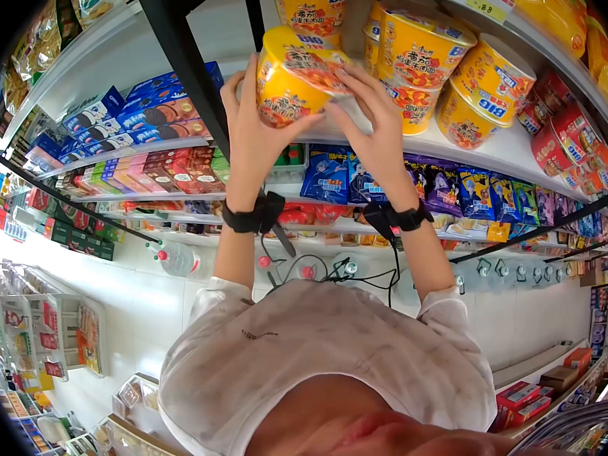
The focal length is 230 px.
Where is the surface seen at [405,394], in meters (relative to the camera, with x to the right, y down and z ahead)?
(0.100, 0.167, 0.174)

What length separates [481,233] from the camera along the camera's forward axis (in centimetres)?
85.9

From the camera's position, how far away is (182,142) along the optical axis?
40.4 centimetres

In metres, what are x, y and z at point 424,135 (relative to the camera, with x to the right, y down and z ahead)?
(0.226, -0.179, 0.376)

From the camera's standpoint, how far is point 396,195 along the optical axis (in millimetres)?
305

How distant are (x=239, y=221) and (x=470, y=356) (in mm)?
366

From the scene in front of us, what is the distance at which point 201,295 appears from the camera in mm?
390

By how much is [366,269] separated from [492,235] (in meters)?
0.74

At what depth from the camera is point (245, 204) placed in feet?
1.05

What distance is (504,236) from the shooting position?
2.789ft

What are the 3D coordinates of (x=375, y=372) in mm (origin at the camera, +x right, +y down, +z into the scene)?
(75, 155, 207)

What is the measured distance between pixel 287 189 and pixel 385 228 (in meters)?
0.38

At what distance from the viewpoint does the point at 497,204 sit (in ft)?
1.87

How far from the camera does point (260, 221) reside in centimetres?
35.0

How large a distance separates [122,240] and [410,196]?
245.8 centimetres

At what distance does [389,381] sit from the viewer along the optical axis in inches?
7.54

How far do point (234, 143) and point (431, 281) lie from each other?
14.75 inches
